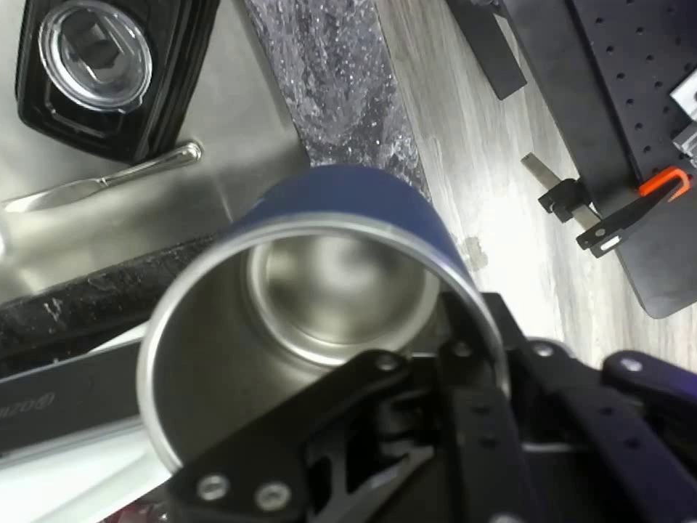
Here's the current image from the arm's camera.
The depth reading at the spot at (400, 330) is 224 millimetres.
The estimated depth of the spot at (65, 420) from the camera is 386 millimetres.
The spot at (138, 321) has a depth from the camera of 471 millimetres.
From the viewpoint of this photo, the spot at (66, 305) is 507 millimetres away.
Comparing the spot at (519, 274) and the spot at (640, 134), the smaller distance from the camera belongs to the spot at (640, 134).
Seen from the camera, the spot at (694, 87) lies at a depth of 429 millimetres.
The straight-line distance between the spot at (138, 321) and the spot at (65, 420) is 105 millimetres.
